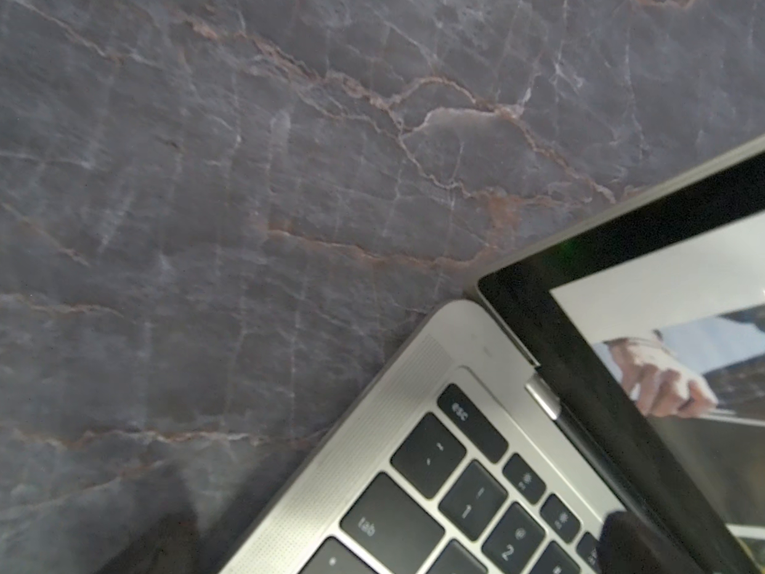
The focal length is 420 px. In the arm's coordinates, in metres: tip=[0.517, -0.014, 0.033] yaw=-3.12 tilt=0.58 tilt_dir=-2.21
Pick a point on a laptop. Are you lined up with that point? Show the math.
Laptop: pixel (756, 305)
Where the gripper would land: (377, 519)
Gap right in the image: about 0.052 m
Gap up in the image: about 0.050 m
Image right, in the arm's axes = (cos(yaw), sin(yaw)) = (cos(-3.12), sin(-3.12)) = (-1.000, -0.022)
Image up, in the arm's axes = (-sin(yaw), cos(yaw)) = (0.022, -1.000)
Move = gap right * image right + gap up * image up = 0.052 * (-1.000, -0.022) + 0.050 * (0.022, -1.000) = (-0.051, -0.051) m
Goal = tip + move = (0.517, -0.014) + (-0.051, -0.051) = (0.466, -0.065) m
Distance to move = sqrt((-0.051)^2 + (-0.051)^2) = 0.072 m
Lined up (within 0.02 m)? 0.072 >= 0.02, so no
